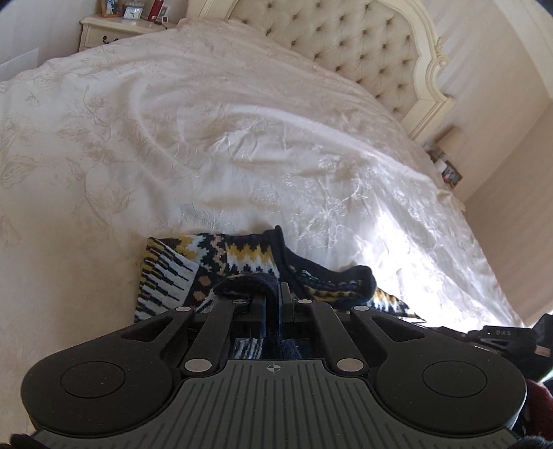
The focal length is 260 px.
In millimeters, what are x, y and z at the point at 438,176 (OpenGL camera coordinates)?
(934, 285, -1264)

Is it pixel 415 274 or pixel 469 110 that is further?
pixel 469 110

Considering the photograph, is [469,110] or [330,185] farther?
[469,110]

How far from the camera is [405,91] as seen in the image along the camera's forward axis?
4.632ft

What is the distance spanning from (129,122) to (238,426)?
43.0 cm

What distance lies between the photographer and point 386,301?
1.275 feet

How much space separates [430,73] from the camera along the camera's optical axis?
1295mm

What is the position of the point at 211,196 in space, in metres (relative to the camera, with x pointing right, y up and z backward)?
(-0.086, 0.037, -0.333)

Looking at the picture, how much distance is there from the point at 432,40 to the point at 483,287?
1.513 m

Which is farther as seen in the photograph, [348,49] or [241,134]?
[348,49]

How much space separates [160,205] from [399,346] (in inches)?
11.16

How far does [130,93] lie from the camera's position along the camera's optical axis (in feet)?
1.285

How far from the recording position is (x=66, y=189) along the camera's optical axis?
221mm

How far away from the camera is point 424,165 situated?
125.7 centimetres

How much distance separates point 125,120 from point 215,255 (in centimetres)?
27.6

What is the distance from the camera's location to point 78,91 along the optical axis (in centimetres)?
31.7

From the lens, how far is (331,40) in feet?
4.033

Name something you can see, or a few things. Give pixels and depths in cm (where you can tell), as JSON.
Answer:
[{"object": "embroidered cream bedspread", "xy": [241, 137], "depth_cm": 47.1}, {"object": "tufted headboard", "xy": [345, 45], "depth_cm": 124.1}, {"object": "small patterned knit sweater", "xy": [193, 272], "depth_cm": 25.2}, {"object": "nightstand", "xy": [114, 30]}]
